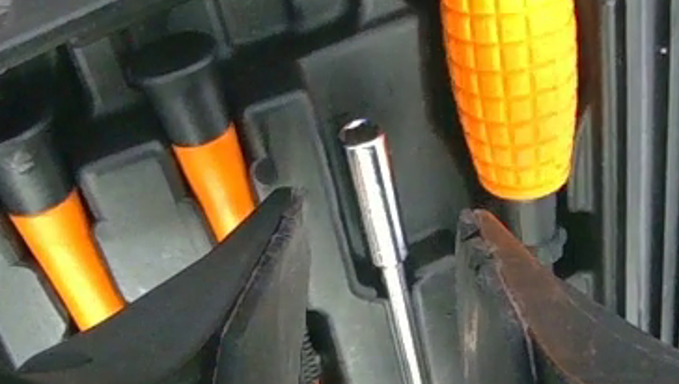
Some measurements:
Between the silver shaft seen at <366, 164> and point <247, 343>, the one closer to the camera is point <247, 343>.
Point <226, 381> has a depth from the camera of 7 cm.
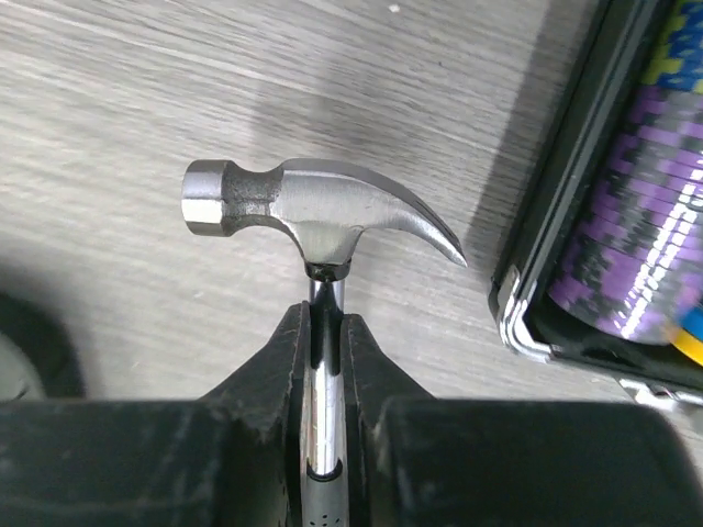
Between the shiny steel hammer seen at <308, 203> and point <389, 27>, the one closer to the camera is the shiny steel hammer seen at <308, 203>.
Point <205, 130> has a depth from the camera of 17 cm.
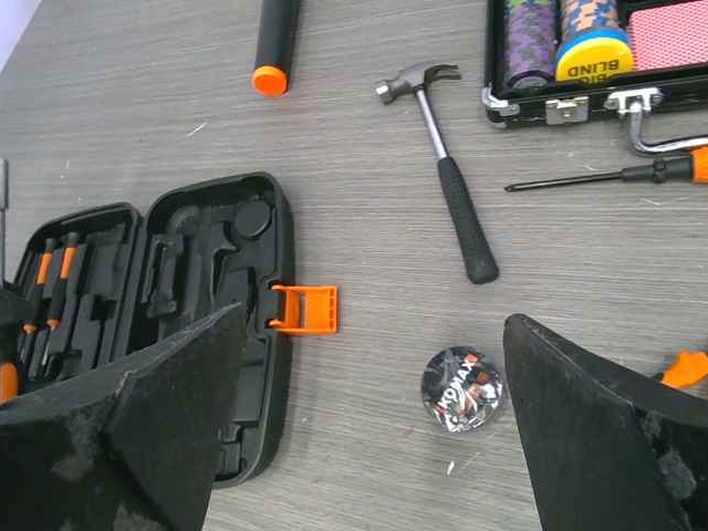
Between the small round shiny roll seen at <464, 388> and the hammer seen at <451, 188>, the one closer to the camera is the small round shiny roll.
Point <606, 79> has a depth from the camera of 32 cm.
